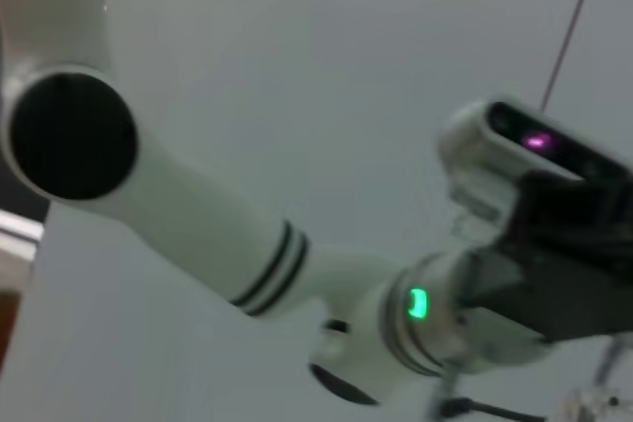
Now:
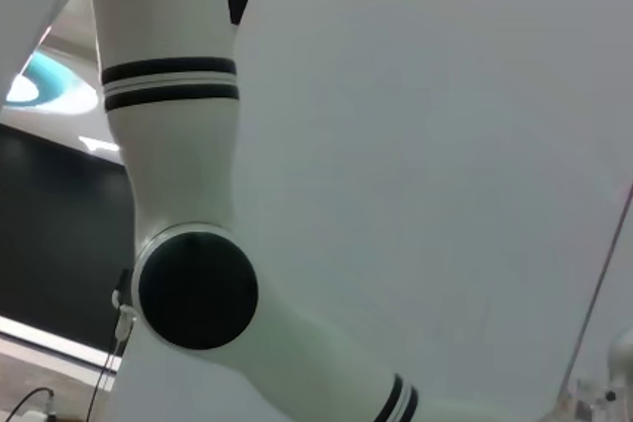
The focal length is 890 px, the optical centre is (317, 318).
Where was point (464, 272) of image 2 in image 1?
[397, 130]
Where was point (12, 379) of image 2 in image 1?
out of view
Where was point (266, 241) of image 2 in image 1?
[192, 99]
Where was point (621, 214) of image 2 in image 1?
[557, 67]
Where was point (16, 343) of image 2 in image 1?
out of view
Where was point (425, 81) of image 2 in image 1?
out of view
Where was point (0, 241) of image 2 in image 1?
out of view
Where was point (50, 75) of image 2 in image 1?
out of view
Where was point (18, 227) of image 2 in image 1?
out of view
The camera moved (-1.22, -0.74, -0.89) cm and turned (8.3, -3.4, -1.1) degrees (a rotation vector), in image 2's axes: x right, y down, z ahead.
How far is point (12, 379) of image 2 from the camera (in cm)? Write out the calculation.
Same point in image 1: out of view, so can't triangulate
Depth by eye ≈ 410.0 cm
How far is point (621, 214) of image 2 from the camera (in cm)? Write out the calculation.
Same point in image 1: (557, 67)
Lens distortion: small
Without the rotation = (557, 67) rotated by (-8.3, 3.4, 1.1) degrees = (610, 204)
Disparity in x = 610 − 621 = -11 px
Pixels from centre = 610 − 317 = 293 px
Depth = (focal length × move right − pixels from centre × move ahead) / disparity = (890 × (-1.22) − 293 × (-0.89)) / (-11) = (-1085.8 − (-260.77)) / (-11) = -825.03 / (-11) = 75.0 cm
